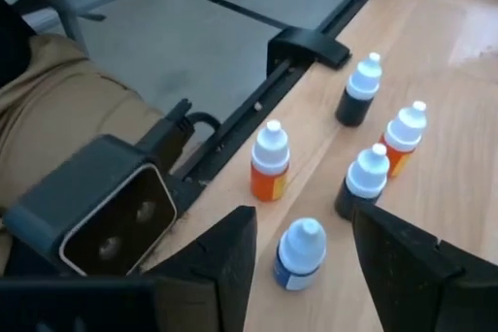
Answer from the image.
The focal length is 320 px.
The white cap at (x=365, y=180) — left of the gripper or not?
No.
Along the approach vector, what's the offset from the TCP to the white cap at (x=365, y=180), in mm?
30
